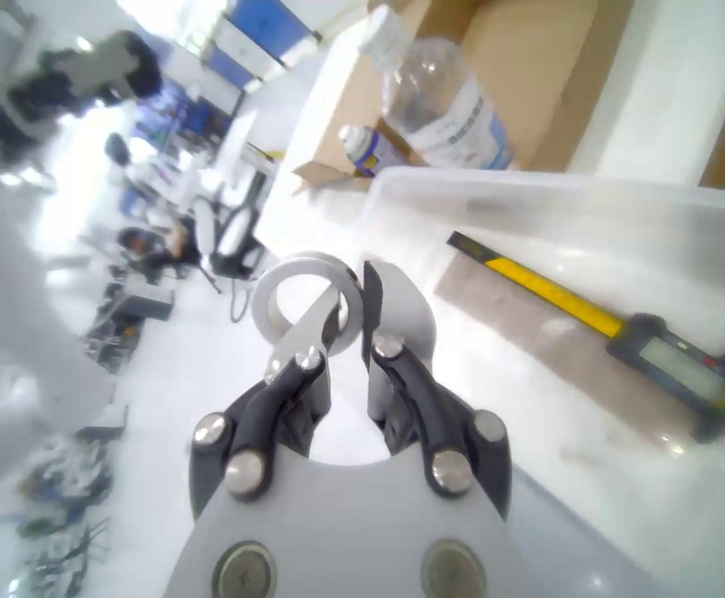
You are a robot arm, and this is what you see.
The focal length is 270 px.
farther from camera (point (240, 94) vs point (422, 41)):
Point (240, 94).
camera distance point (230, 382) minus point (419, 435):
2.20 m.
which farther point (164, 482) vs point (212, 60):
Point (212, 60).
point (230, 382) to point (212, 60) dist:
4.90 m.
